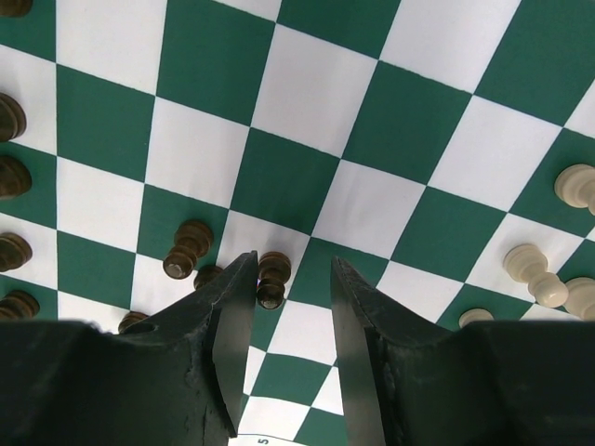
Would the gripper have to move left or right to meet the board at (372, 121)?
Right
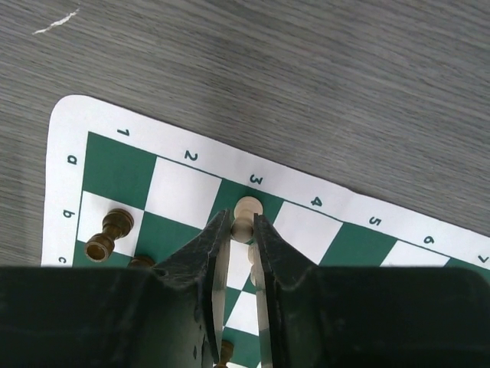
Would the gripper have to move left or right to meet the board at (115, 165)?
Left
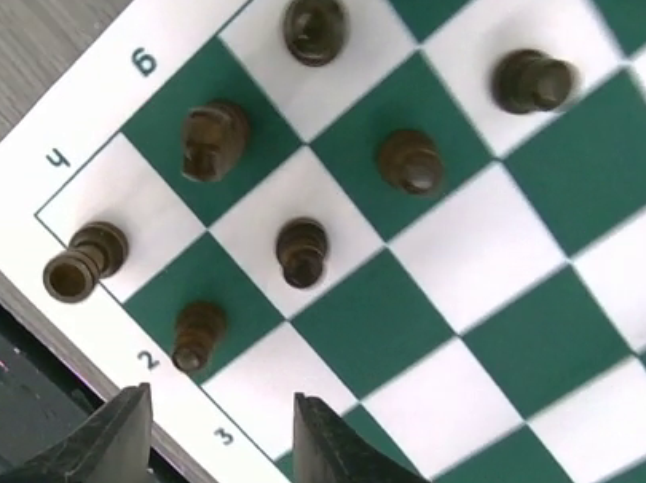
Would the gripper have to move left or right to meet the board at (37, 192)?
Left
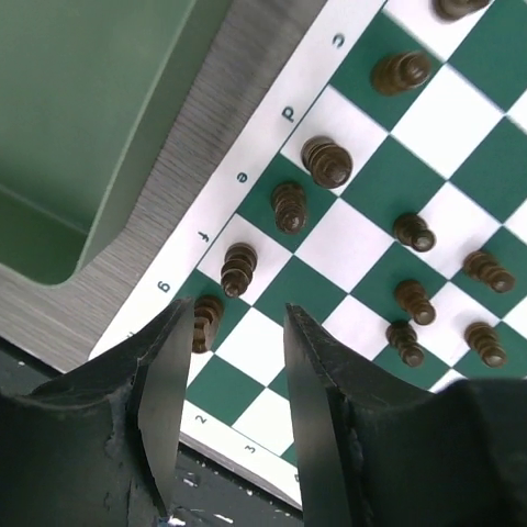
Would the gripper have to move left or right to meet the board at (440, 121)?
Right
